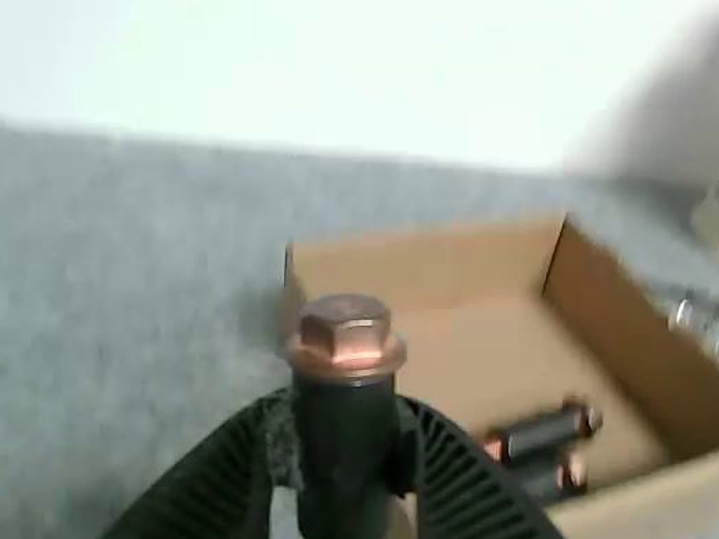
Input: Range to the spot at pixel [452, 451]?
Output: 4.2 in
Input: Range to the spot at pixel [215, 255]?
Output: 13.7 in
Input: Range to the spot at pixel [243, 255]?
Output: 13.9 in
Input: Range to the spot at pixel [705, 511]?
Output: 8.7 in
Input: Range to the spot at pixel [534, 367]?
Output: 11.7 in
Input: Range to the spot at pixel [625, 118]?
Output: 18.0 in
